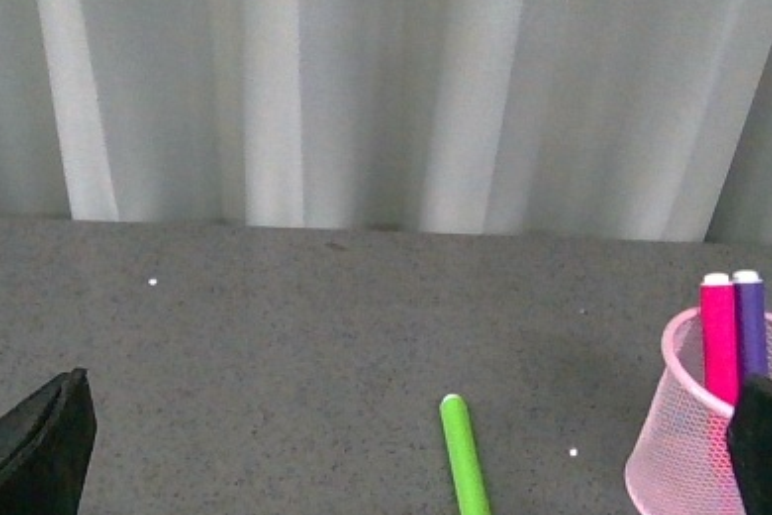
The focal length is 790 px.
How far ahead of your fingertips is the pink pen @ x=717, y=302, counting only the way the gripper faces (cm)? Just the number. 21.5
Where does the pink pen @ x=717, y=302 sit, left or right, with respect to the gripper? right
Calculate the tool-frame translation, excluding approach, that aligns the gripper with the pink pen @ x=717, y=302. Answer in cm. 16.5 right, then 13.3 down
